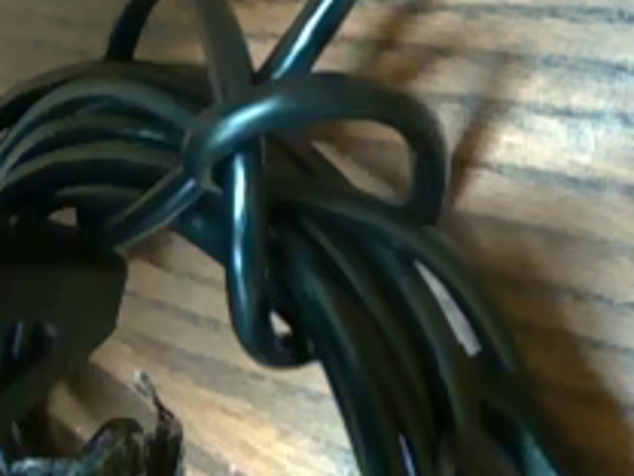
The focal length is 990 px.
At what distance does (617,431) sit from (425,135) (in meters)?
0.048

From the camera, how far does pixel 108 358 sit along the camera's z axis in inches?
7.14

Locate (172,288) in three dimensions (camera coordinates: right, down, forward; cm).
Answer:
(-2.5, 0.8, 17.1)

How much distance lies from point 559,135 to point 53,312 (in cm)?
7.6

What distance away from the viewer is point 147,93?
0.146 m

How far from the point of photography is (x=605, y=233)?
131 millimetres

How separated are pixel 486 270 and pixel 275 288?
3.0 cm

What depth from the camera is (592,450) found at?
139mm

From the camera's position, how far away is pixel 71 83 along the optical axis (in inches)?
6.05

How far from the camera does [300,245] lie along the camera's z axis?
0.137 m

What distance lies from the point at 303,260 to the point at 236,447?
0.157 feet

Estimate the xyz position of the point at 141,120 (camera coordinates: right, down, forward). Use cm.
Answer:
(-2.6, -1.8, 14.8)

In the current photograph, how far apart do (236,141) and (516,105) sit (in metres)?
0.039

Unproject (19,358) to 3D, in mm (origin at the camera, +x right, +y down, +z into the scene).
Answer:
(-43, 17, 147)

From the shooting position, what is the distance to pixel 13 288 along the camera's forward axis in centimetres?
13.3

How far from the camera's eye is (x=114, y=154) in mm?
149

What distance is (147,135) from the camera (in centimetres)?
14.8
